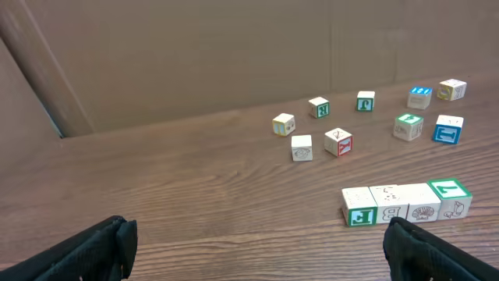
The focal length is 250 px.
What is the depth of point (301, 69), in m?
0.580
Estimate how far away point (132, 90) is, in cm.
62.5
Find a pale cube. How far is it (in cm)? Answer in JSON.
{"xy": [300, 140], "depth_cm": 39.3}
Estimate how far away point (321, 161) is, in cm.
38.9
